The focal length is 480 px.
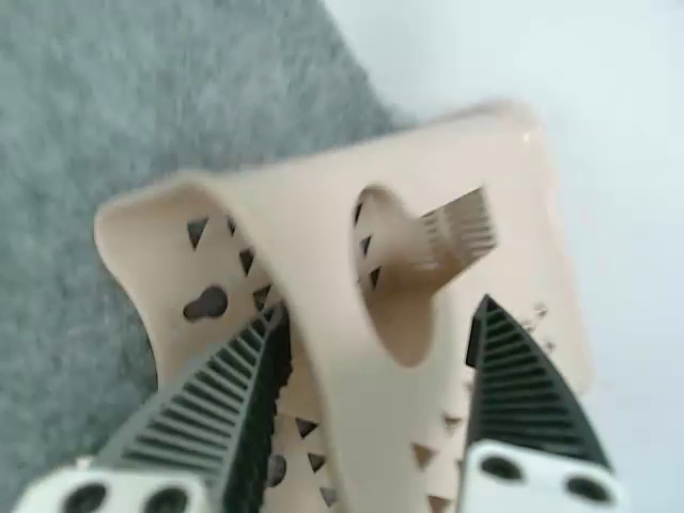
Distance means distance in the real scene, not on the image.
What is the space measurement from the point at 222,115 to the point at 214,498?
0.124m

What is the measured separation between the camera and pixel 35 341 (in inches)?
4.96

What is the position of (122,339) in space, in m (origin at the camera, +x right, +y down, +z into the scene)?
(-0.061, 0.025, 0.141)

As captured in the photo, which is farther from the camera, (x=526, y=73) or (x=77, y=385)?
(x=526, y=73)

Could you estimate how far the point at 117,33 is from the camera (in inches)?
5.53

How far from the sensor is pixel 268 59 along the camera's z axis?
176mm

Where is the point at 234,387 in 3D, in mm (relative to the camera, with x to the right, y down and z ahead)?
(-20, 27, 97)

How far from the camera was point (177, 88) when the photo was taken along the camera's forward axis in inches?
6.02

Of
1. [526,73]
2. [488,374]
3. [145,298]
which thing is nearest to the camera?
[488,374]

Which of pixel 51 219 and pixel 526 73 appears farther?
pixel 526 73

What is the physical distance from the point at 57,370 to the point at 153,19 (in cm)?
10.5

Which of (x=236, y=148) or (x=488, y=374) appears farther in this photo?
(x=236, y=148)

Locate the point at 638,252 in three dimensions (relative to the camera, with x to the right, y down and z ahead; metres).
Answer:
(0.150, 0.000, 0.239)

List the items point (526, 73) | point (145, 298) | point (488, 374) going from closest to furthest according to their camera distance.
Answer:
point (488, 374) < point (145, 298) < point (526, 73)

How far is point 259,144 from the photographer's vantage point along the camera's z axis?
17.3 cm

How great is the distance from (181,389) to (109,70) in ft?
0.317

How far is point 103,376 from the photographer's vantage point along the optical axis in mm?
137

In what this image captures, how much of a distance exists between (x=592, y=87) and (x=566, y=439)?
16.9 cm

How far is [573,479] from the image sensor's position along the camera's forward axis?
0.074m

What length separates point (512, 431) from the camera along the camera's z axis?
85 mm

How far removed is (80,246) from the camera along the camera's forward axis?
0.438ft
